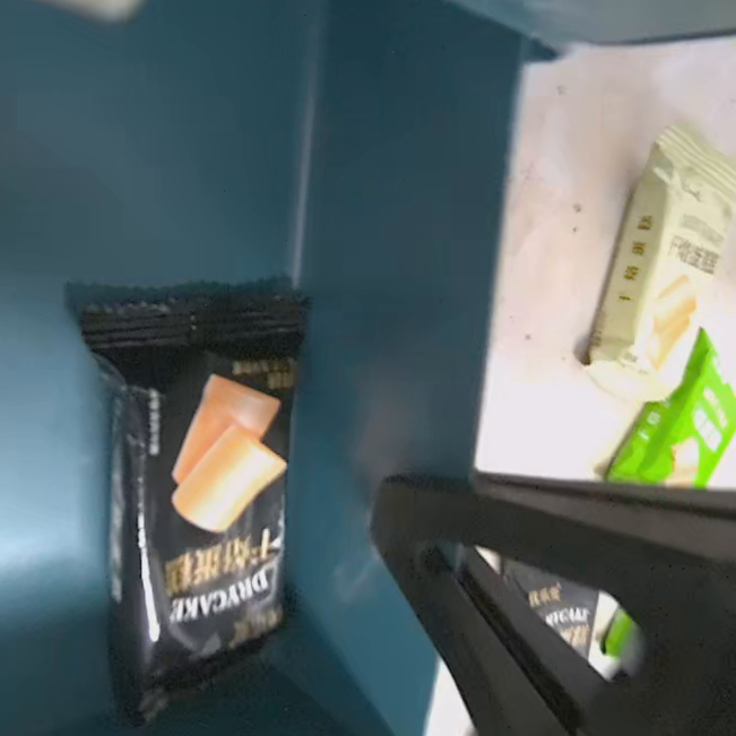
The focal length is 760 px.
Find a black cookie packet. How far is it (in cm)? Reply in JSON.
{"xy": [197, 354], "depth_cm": 16.9}
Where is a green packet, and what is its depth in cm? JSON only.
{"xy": [672, 452], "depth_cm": 29.7}
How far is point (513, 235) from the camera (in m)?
0.233
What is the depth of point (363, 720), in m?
0.184
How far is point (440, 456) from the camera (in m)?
0.160
